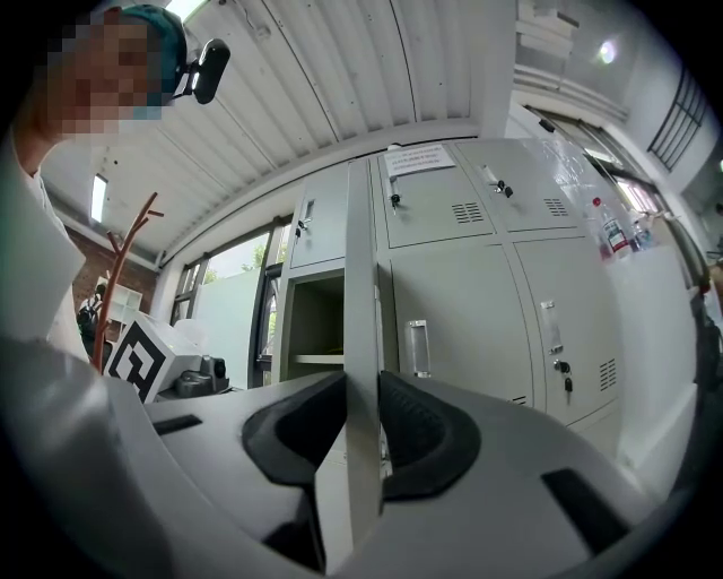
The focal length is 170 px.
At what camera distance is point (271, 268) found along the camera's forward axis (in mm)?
1497

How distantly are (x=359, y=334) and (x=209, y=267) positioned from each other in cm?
322.4

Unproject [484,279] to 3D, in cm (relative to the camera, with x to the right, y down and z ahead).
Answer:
(24.5, -1.6, 30.4)

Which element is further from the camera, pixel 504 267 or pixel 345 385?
pixel 504 267

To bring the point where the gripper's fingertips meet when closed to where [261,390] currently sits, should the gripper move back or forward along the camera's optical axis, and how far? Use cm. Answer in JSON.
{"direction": "back", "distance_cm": 3.8}

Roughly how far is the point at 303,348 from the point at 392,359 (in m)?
0.297

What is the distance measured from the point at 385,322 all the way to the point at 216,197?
2.651 m

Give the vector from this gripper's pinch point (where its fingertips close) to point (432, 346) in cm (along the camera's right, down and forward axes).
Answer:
(13.5, 5.6, 18.9)

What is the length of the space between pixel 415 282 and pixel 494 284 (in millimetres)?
164

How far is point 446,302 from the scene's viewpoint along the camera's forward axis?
314 mm

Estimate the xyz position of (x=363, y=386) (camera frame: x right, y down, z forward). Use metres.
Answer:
(0.000, 0.063, 0.101)

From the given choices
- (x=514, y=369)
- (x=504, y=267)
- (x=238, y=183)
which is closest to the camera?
(x=514, y=369)

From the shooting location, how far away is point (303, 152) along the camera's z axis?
1.377 meters

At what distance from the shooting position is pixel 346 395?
3.94 inches

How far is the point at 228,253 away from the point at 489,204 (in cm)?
283.9

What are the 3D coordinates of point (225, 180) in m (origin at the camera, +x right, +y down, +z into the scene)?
(-1.596, -1.249, 1.467)

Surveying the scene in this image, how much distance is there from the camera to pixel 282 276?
1.556 ft

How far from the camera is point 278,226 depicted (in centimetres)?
173.7

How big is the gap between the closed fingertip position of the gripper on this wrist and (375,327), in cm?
3.1

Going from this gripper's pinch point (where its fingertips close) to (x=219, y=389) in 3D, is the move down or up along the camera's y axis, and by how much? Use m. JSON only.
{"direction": "down", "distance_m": 0.049}

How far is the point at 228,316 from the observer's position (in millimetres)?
1630

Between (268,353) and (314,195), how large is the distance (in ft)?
4.397

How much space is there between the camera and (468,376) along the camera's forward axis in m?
0.258

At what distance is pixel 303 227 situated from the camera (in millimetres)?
501

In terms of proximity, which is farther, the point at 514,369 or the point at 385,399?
the point at 514,369

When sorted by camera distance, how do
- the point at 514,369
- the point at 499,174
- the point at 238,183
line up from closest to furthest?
the point at 514,369 → the point at 499,174 → the point at 238,183

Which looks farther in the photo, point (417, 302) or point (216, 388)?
point (417, 302)
